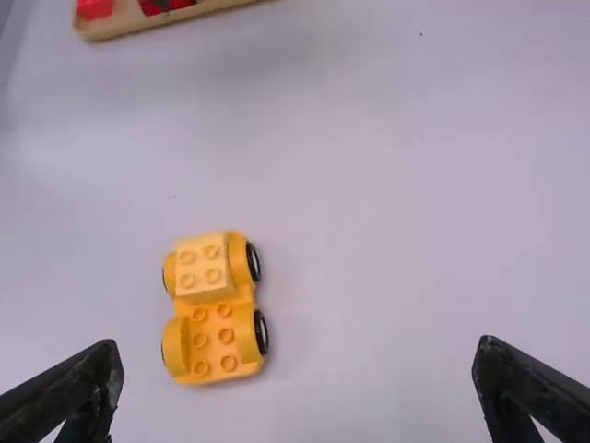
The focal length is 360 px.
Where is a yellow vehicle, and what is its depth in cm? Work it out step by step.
Position in the image: (216, 337)
Opposite edges: (202, 235), (219, 380)
Span in pixels = √((219 - 202)² + (380 - 235)²) = 146 px
Real span ≈ 8.9 cm
Depth = focal length · real span / span in pixels = 360 · 8.9 / 146 = 21.9 cm
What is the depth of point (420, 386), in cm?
21.2
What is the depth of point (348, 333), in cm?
23.2
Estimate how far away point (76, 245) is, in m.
0.293
